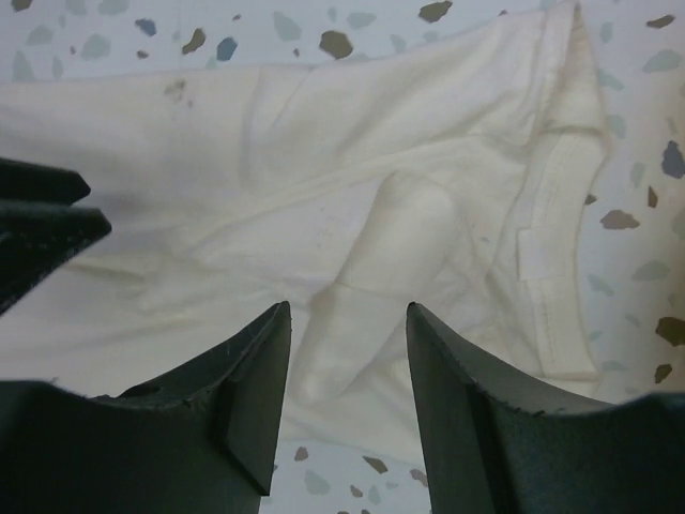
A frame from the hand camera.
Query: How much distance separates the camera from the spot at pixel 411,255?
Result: Approximately 26.3 cm.
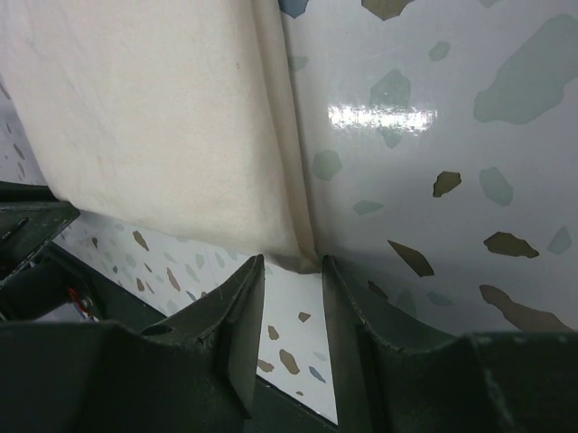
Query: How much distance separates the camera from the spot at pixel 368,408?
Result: Approximately 6.4 cm.
